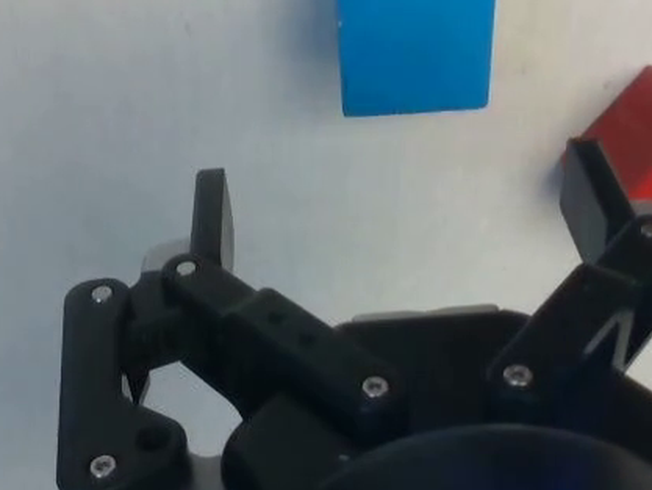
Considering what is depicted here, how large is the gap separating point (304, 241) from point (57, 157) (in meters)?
0.11

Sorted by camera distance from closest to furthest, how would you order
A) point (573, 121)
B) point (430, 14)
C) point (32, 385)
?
point (430, 14) < point (573, 121) < point (32, 385)

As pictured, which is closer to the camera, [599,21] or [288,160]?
[599,21]

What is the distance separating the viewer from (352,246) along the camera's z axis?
16.56 inches

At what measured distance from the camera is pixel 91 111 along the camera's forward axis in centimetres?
37.6

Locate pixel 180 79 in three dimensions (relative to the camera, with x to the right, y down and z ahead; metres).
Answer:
(-0.056, -0.064, 0.369)

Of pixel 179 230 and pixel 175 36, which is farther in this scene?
pixel 179 230

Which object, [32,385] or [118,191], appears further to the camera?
[32,385]

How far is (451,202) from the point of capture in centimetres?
40.7

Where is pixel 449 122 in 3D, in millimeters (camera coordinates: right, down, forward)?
(49, -48, 384)

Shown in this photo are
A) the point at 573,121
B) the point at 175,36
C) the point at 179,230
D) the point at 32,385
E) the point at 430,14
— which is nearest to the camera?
the point at 430,14

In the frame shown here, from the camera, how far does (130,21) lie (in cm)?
35.4

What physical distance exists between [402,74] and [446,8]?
25 mm

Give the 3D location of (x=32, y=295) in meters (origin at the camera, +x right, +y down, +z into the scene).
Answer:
(-0.135, 0.023, 0.432)

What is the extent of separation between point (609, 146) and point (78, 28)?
0.666 feet

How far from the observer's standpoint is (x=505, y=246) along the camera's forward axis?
1.388 feet

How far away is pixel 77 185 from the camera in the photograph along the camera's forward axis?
39.7 centimetres

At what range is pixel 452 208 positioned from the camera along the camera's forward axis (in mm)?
410

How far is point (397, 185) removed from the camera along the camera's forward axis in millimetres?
402

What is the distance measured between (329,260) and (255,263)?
0.108 ft

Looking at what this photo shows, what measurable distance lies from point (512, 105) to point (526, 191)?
0.138ft

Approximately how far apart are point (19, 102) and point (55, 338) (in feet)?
0.42

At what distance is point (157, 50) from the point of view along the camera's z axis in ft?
1.19
